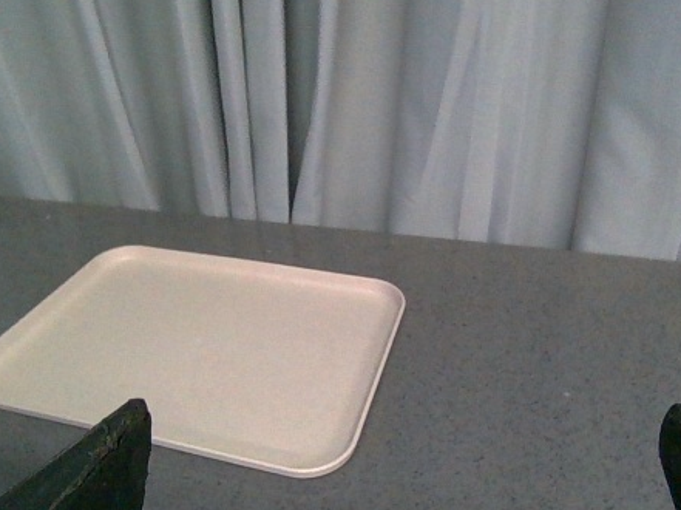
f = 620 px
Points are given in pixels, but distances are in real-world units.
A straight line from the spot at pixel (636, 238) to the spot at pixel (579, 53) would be 7.3in long.
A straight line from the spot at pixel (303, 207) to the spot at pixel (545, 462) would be 15.4in long.
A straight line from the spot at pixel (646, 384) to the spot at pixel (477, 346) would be 5.1in long.
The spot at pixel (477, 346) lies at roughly 19.5in from the camera.
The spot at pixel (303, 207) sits 27.0in from the camera.
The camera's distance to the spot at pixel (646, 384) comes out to 17.8in.
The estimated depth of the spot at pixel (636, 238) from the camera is 23.3in.
